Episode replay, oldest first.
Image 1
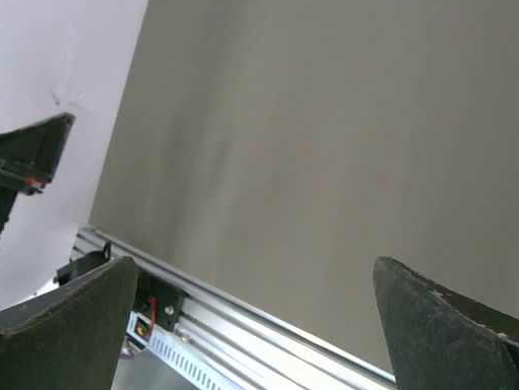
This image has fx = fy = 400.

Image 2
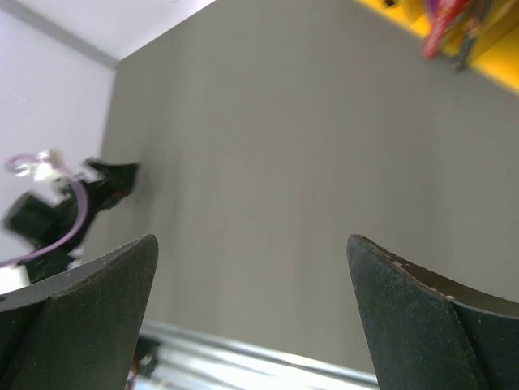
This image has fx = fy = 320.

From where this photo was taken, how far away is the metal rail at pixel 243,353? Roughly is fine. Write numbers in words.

eighteen inches

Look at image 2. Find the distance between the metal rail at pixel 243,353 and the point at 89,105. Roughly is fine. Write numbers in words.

thirty-three inches

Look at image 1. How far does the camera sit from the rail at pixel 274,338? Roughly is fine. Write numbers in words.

twenty inches

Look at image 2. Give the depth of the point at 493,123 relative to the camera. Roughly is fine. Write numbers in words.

thirteen inches

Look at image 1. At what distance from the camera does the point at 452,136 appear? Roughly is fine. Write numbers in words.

sixteen inches

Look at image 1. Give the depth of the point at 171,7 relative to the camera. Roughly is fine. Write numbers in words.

thirty-three inches

